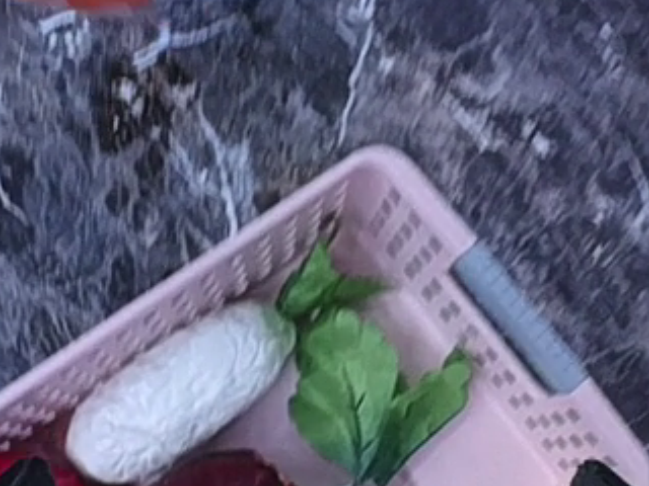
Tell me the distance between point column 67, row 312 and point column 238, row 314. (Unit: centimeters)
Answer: 10.5
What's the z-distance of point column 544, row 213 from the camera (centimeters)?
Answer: 40.2
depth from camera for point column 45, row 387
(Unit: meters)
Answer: 0.280
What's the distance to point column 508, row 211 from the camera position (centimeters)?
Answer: 40.0
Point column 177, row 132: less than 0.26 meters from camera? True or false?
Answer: false
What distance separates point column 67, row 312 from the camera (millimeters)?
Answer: 361
